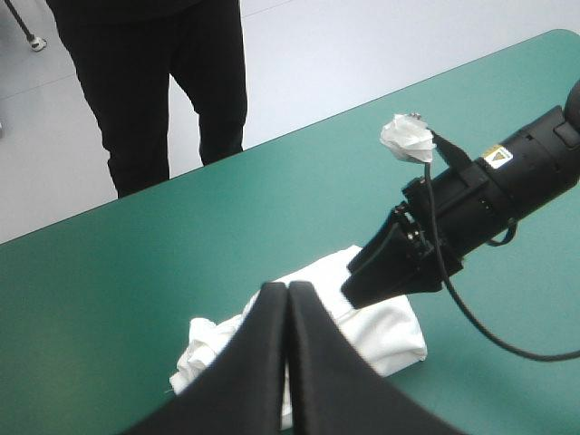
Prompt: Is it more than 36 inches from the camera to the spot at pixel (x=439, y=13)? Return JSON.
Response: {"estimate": true}

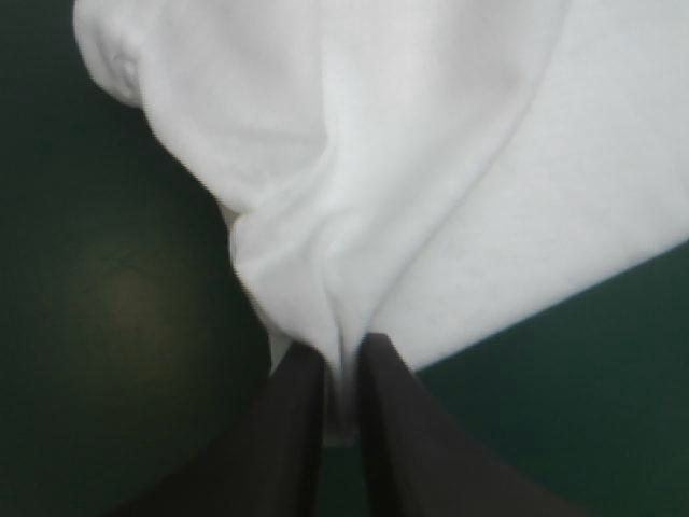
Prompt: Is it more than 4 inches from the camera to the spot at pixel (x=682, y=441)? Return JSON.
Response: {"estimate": true}

